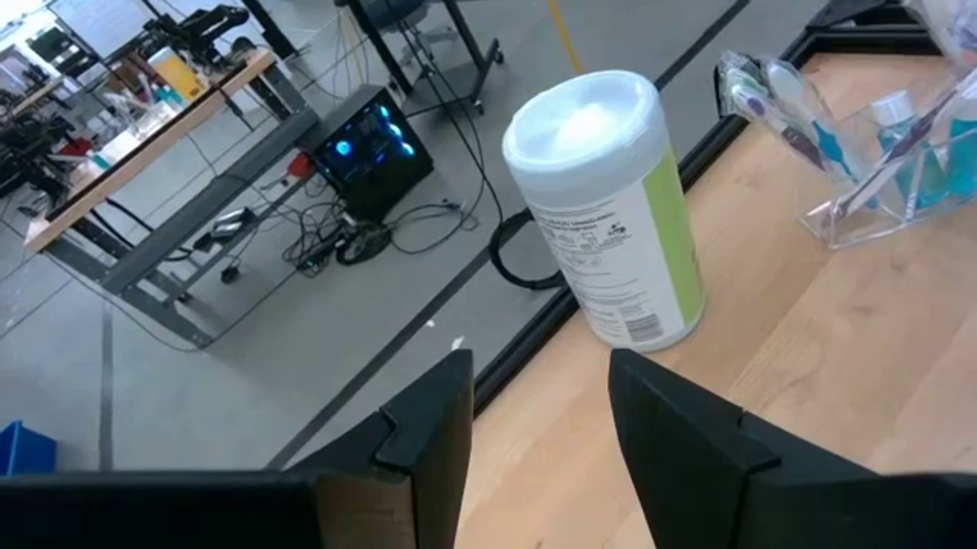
Looking down the gripper's axis, the fingertips are behind the white cap @ (893,109) by 28 cm.
Aiming the end effector at the white cap @ (893,109) requires, in the camera image, a move up.
Horizontally, the white cap @ (893,109) is offset from the gripper to the right.
